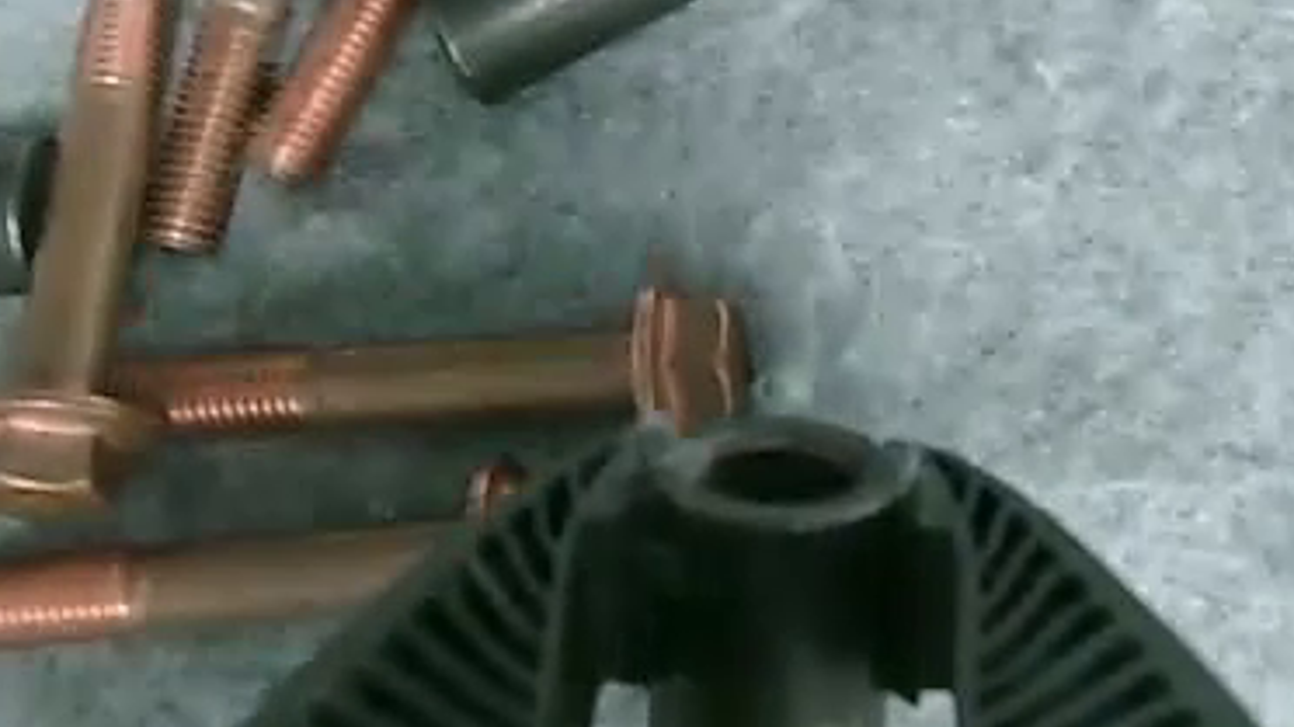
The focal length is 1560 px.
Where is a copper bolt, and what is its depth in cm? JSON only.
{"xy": [680, 370], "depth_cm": 16.0}
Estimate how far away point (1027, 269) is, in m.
0.175
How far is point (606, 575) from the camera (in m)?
0.111
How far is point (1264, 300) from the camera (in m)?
0.173
